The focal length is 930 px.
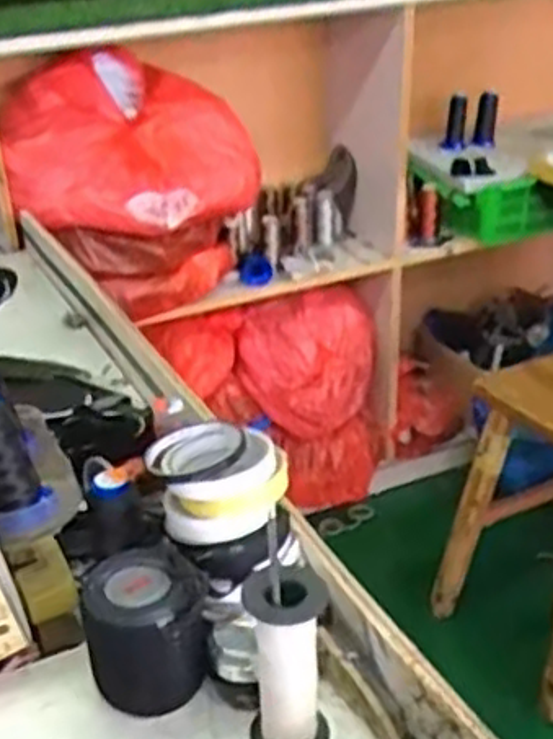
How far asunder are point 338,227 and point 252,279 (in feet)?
1.061

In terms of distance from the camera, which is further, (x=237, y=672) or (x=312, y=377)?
(x=312, y=377)

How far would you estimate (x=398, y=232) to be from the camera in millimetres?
2379

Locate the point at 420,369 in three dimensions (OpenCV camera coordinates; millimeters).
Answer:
(414, 2, 2713)

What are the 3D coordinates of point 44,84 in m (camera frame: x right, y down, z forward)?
(-0.494, -0.605, 2.010)

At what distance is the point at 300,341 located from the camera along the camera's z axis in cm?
238.5

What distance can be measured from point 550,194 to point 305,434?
843 mm

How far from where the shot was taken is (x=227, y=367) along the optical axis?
2222 mm

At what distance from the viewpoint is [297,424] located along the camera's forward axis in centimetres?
230.9

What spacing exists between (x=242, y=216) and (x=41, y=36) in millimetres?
608

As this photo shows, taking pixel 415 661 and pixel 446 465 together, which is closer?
pixel 415 661

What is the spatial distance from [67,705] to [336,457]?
5.514 ft

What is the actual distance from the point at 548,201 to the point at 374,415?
68.3cm

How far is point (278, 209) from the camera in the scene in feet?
7.941

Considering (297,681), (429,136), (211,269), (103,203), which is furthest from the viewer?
(429,136)

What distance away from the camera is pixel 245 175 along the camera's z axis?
6.744ft

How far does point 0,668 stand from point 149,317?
1.305m

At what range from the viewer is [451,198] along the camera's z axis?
2.343 metres

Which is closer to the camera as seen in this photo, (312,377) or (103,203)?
(103,203)

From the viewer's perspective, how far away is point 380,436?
250.2cm

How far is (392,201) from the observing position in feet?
7.873

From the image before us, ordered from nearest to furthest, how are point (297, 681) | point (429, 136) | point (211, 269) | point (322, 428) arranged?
point (297, 681)
point (211, 269)
point (322, 428)
point (429, 136)

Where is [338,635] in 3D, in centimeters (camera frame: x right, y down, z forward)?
(5.3, 22.7, 78.0)
